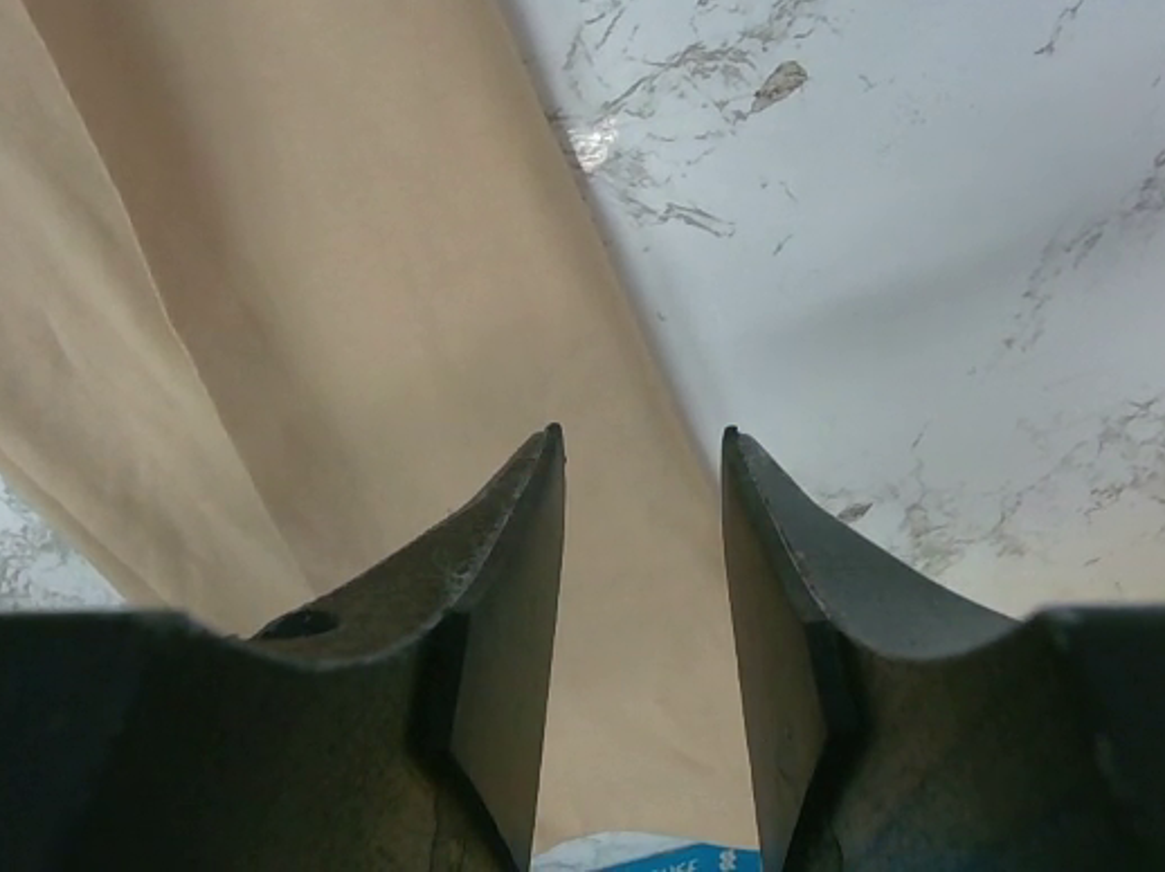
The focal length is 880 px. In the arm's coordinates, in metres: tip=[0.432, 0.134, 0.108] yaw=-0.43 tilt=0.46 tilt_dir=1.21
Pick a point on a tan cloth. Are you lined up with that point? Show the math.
Tan cloth: pixel (275, 270)
Going straight down, the gripper lands at: (656, 271)
Gap right in the image ≈ -0.105 m
Gap up in the image ≈ -0.001 m
Image right, in the arm's axes = (cos(yaw), sin(yaw)) = (cos(-0.43), sin(-0.43)) = (0.909, -0.417)
Image up, in the arm's axes = (-sin(yaw), cos(yaw)) = (0.417, 0.909)
Move = gap right · image right + gap up · image up = -0.105 · (0.909, -0.417) + (-0.001) · (0.417, 0.909) = (-0.096, 0.043) m
Goal = tip + move = (0.432, 0.134) + (-0.096, 0.043) = (0.336, 0.177) m
Distance to move = √((-0.096)² + 0.043²) = 0.105 m
Lined up (within 0.02 m)? 0.105 ≥ 0.02, so no
